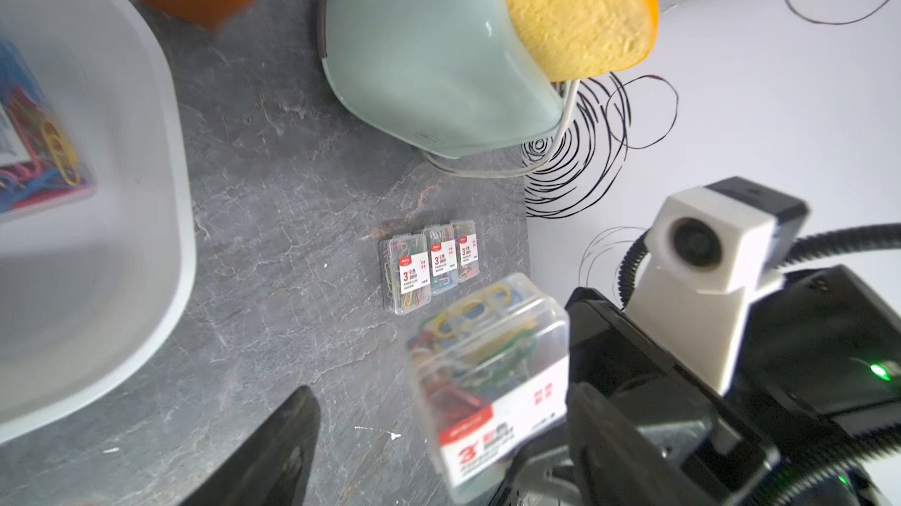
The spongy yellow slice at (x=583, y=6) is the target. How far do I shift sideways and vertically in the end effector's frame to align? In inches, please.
3.5 in right and 3.9 in up

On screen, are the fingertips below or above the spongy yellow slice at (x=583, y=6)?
Below

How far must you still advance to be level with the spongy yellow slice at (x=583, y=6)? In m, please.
About 0.180 m

